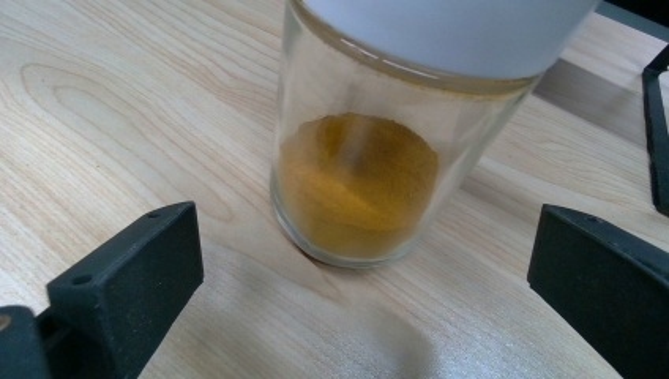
Question: Guess how far the spot at pixel (625, 139) is from the lens. (in inches) Answer in a sentence.
Answer: It's 10.0 inches away.

Question: What is the Euclidean distance between the spot at pixel (74, 150) and the spot at pixel (635, 37), in inches? Tell me briefly.
Answer: Roughly 22.5 inches in a straight line.

Question: I need to know which of the spot at pixel (616, 327) and the spot at pixel (74, 150) is farther from the camera. Tell me briefly.
Answer: The spot at pixel (74, 150).

Question: Camera-to-spot at pixel (635, 37) range, in inches? Tell me briefly.
Answer: 16.2 inches from the camera.

Question: The spot at pixel (448, 213) is how far from the camera, in inches? Answer in a sentence.
Answer: That's 6.8 inches.

Question: Which is closer to the camera if you compare the spot at pixel (300, 188) and the spot at pixel (38, 89)? Answer in a sentence.
Answer: I'd say the spot at pixel (300, 188).

